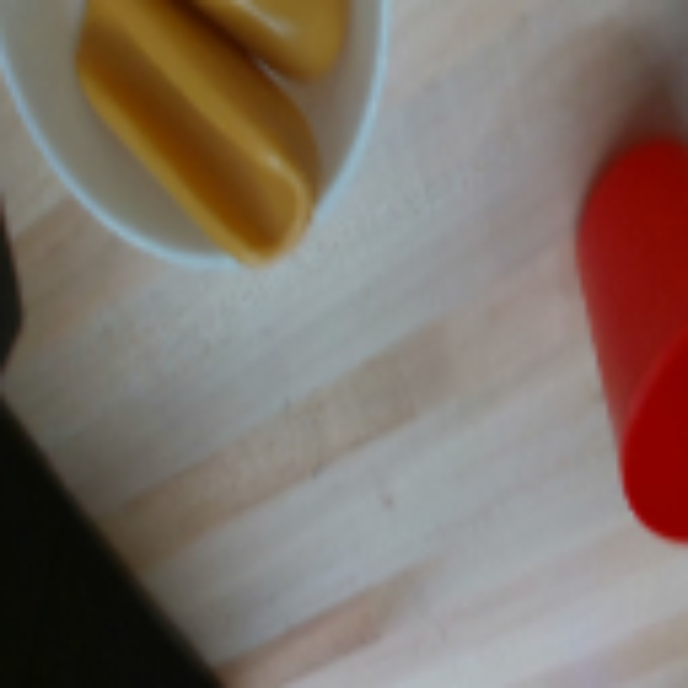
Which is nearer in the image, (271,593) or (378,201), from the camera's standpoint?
(378,201)

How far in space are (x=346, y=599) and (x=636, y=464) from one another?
0.610 feet

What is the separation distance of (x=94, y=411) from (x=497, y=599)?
23.0 centimetres

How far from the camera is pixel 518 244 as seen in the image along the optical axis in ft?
0.890

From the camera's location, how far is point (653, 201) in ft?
0.760

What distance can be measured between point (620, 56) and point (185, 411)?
207mm

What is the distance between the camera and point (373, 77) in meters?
0.184

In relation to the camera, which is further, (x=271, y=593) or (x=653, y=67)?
(x=271, y=593)

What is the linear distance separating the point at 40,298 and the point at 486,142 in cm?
18.2

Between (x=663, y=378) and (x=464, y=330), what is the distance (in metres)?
0.079

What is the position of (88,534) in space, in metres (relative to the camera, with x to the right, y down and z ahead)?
(-0.124, 0.070, 0.325)

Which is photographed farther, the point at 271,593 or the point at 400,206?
the point at 271,593

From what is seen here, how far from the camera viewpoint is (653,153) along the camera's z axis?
24.8cm

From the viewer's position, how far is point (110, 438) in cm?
30.5

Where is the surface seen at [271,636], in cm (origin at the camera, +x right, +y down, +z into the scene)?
(-4.2, 12.6, 38.1)

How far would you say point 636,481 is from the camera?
0.228 m

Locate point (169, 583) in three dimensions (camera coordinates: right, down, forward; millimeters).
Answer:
(-93, 95, 352)

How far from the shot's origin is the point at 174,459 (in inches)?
12.35

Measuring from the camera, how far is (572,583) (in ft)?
1.237

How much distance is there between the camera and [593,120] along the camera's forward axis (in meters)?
0.250

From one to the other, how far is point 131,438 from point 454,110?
179mm
